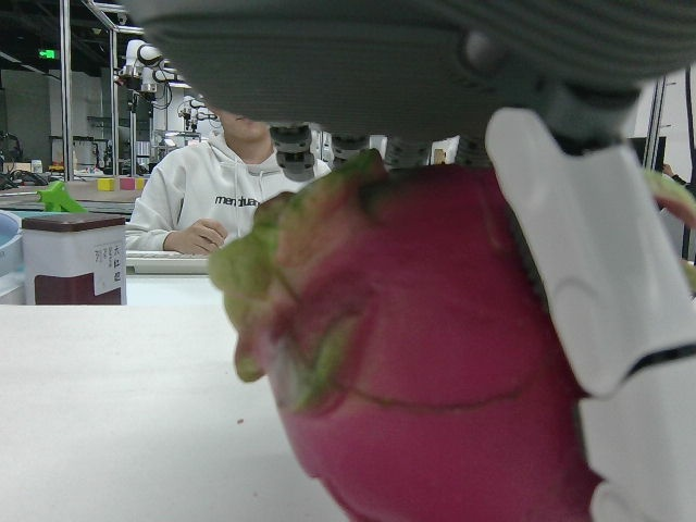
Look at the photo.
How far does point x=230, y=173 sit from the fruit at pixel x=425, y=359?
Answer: 127.0 cm
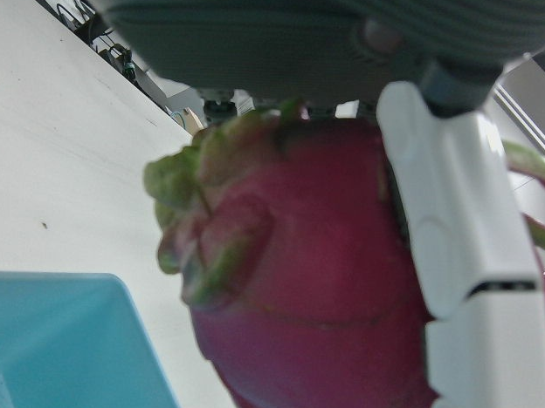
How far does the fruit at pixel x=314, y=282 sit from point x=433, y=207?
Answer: 3.3 cm
